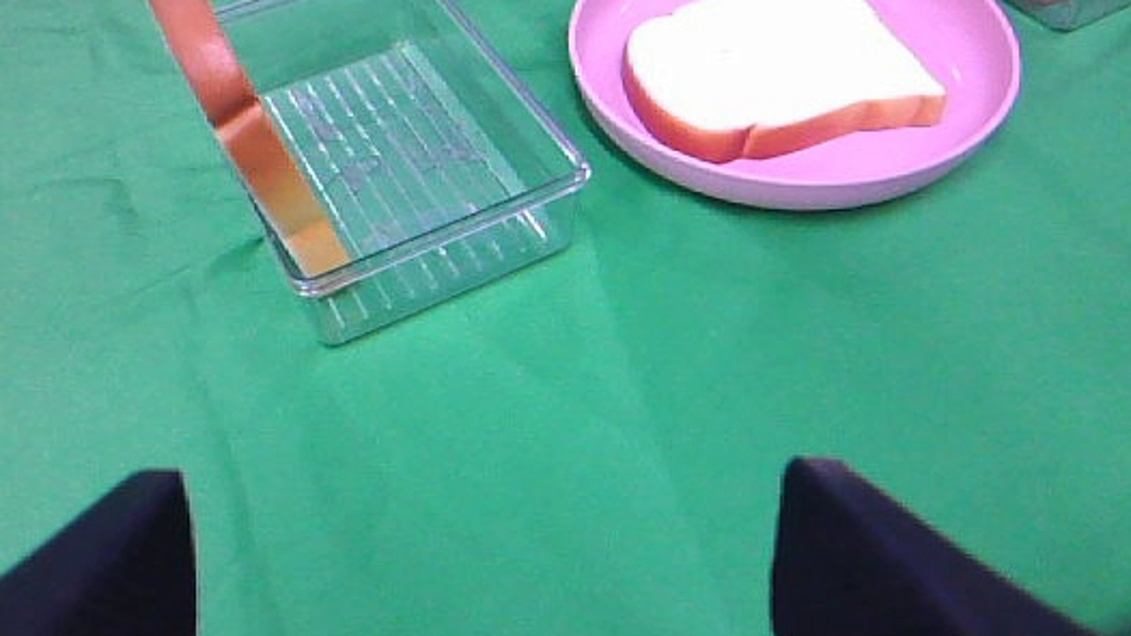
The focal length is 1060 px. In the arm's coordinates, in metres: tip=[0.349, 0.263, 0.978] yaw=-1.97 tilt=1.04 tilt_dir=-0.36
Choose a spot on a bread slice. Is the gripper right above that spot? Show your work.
Bread slice: pixel (780, 67)
Going straight down, the gripper lands: below the image
Error right in the image ≈ 0.136 m
Error up in the image ≈ 0.337 m
Image right, in the arm's axes = (cos(yaw), sin(yaw)) = (cos(-1.97), sin(-1.97)) = (-0.389, -0.921)
Image up, in the arm's axes = (-sin(yaw), cos(yaw)) = (0.921, -0.389)
Move = error right · image right + error up · image up = 0.136 · (-0.389, -0.921) + 0.337 · (0.921, -0.389) = (0.257, -0.256) m
Goal = tip + move = (0.349, 0.263) + (0.257, -0.256) = (0.606, 0.007) m
Distance to move = √(0.257² + (-0.256)²) = 0.363 m
Lined up (within 0.02 m)? 0.363 ≥ 0.02, so no
